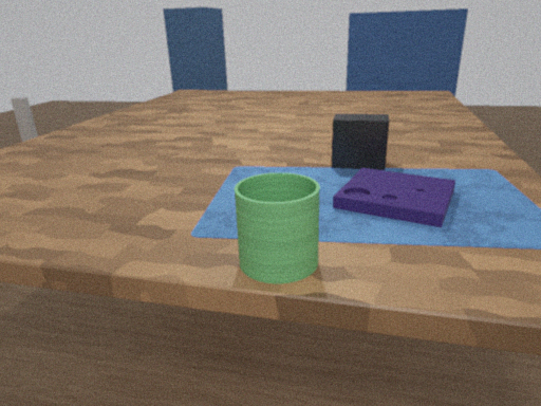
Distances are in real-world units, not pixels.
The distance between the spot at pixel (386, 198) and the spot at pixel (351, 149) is 15 centimetres.
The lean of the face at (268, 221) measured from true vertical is 0 degrees.
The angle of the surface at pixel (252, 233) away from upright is 0 degrees.
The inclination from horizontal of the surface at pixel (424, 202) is 0 degrees.
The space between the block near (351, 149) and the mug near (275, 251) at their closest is 22 centimetres.
